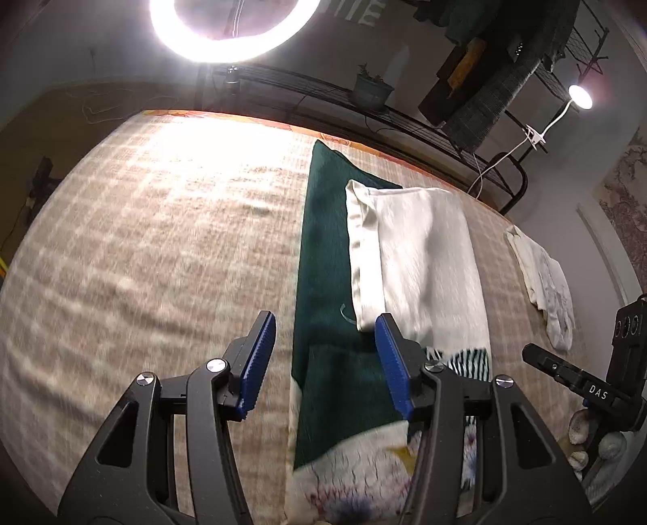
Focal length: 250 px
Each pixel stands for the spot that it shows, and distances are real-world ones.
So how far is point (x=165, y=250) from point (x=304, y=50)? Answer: 126.1 cm
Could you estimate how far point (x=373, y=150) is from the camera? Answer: 41.3 cm
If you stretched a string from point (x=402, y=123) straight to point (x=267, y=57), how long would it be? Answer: 77.5 cm
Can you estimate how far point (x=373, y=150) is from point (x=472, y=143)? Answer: 52.4 cm
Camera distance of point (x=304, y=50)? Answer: 92.6 cm
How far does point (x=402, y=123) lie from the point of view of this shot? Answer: 91.8 cm
